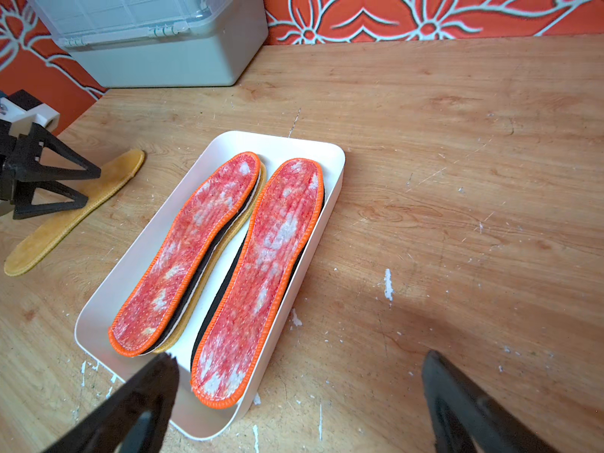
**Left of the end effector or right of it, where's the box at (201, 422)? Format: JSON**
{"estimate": "left"}

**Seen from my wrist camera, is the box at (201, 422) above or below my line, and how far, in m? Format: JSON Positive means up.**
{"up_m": -0.144}

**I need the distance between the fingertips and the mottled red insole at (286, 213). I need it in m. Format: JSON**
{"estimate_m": 0.182}

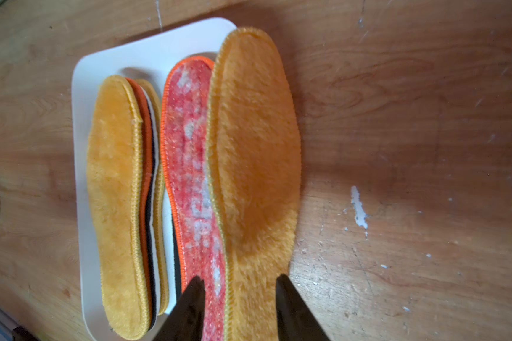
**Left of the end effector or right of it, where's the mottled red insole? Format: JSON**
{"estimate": "left"}

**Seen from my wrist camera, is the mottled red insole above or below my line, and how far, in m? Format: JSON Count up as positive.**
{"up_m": 0.065}

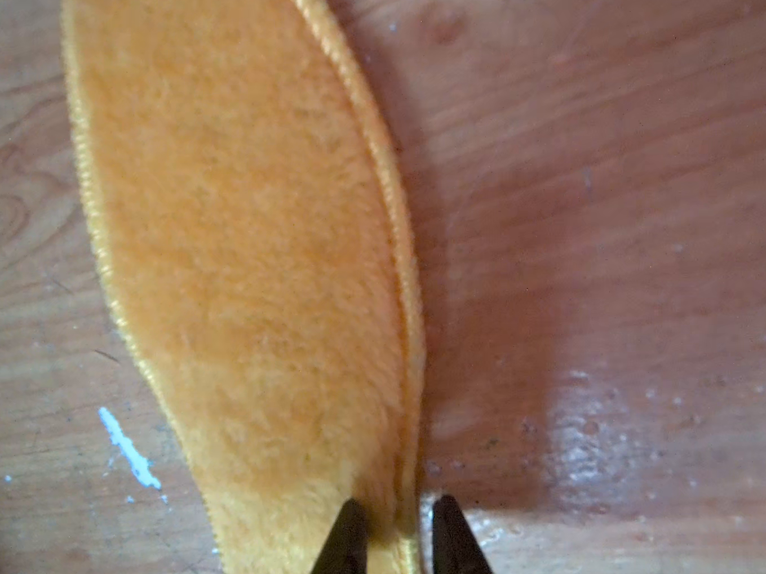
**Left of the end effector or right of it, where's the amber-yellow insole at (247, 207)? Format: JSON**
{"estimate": "left"}

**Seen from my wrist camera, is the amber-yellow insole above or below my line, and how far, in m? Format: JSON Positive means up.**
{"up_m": 0.067}

